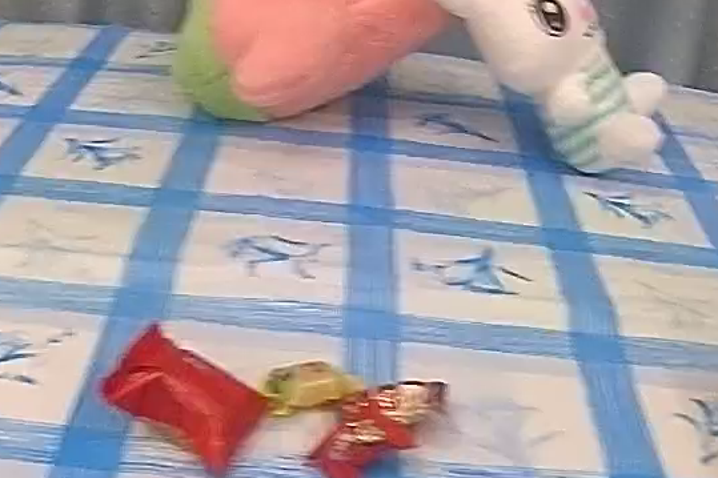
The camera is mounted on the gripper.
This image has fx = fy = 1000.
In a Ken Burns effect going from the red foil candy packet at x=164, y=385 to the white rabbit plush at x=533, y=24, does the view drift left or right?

Right

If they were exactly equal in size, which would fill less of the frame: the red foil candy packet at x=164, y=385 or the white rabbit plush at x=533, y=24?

The white rabbit plush

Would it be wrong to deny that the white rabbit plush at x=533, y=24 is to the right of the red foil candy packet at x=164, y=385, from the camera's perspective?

Yes

